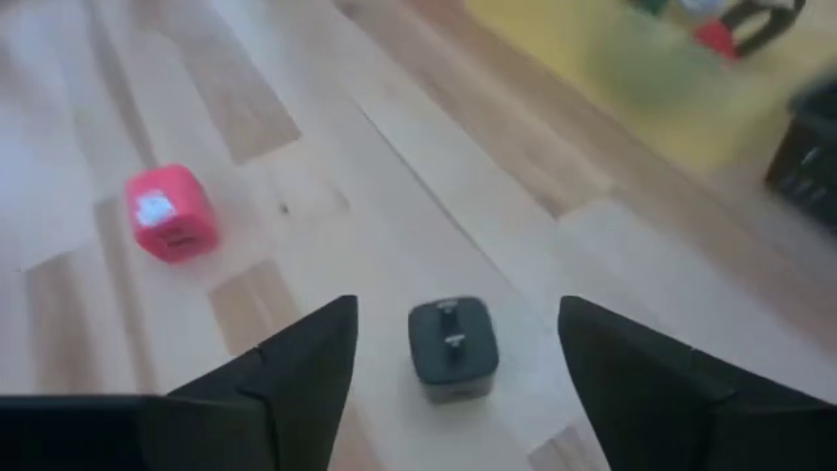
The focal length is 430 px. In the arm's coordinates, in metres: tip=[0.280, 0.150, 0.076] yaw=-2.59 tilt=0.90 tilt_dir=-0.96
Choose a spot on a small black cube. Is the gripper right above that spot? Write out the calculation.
Small black cube: pixel (451, 331)
Spot straight below the gripper: (459, 362)
Gap right in the image ≈ -0.001 m
Gap up in the image ≈ 0.011 m
Image right, in the arm's axes = (cos(yaw), sin(yaw)) = (cos(-2.59), sin(-2.59)) = (-0.852, -0.524)
Image up, in the arm's axes = (-sin(yaw), cos(yaw)) = (0.524, -0.852)
Move = gap right × image right + gap up × image up = -0.001 × (-0.852, -0.524) + 0.011 × (0.524, -0.852) = (0.007, -0.009) m
New position = tip + move = (0.280, 0.150) + (0.007, -0.009) = (0.287, 0.141) m
Length of the move = √(0.007² + (-0.009)²) = 0.011 m
Lined up (within 0.02 m)? 0.011 < 0.02, so yes
